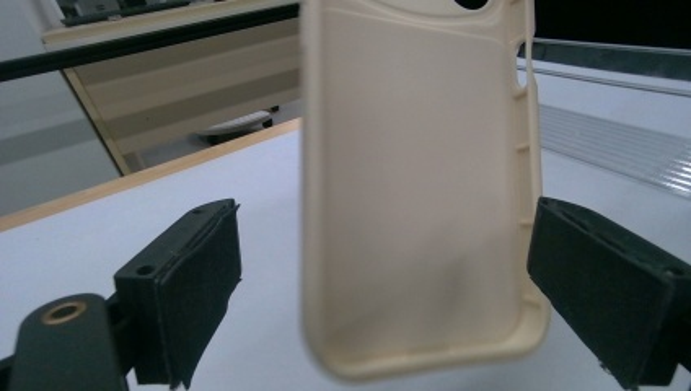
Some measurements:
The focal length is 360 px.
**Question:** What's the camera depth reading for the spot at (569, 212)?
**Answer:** 8.1 centimetres

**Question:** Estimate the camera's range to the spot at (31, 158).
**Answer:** 116.2 centimetres

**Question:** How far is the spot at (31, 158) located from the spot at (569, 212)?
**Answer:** 154.3 centimetres

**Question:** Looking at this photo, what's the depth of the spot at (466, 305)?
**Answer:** 12.3 centimetres

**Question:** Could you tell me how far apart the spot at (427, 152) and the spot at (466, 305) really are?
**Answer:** 5.5 centimetres

